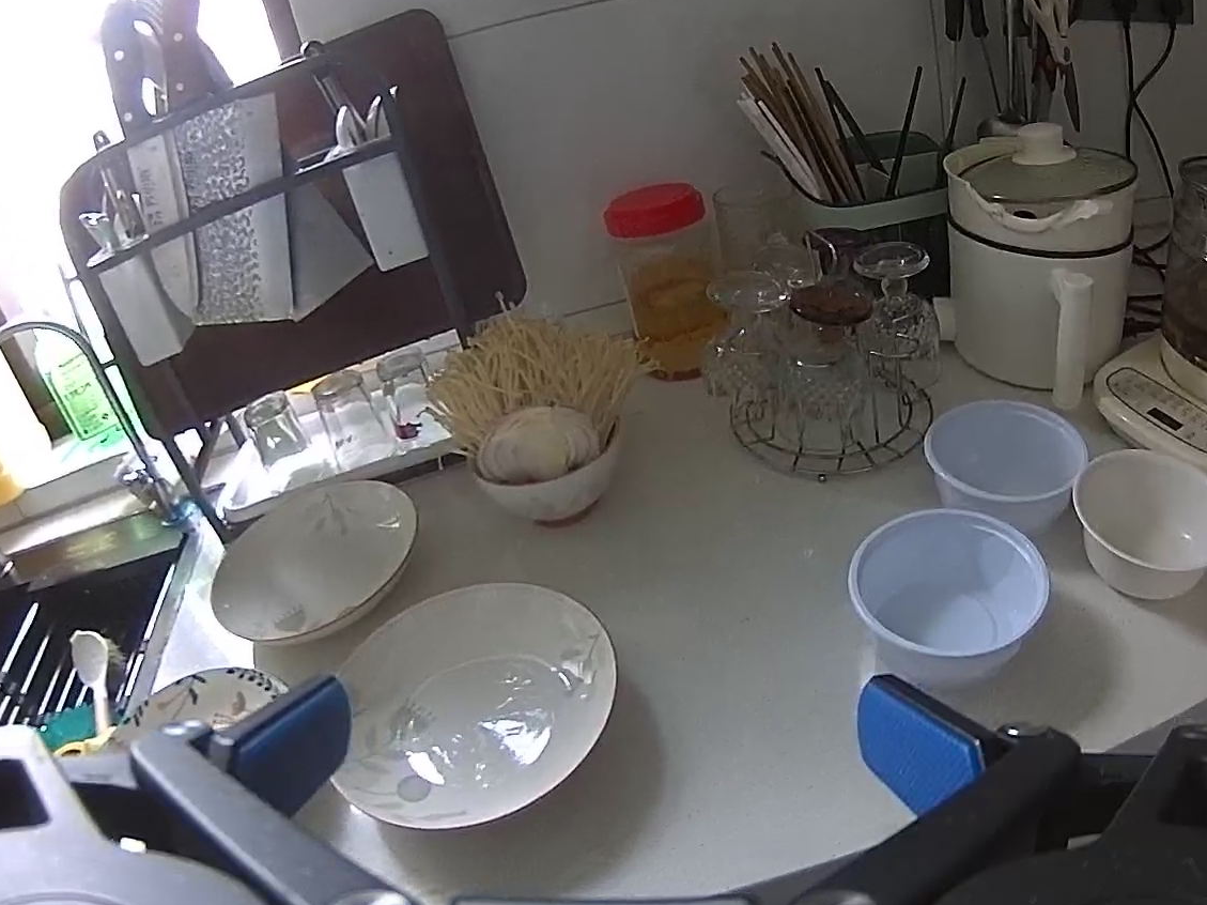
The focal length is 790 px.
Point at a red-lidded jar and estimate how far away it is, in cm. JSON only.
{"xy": [660, 229], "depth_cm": 67.5}
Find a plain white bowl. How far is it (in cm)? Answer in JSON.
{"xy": [945, 586], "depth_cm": 46.7}
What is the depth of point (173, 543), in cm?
71.8
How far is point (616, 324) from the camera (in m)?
0.817
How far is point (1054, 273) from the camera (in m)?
0.530
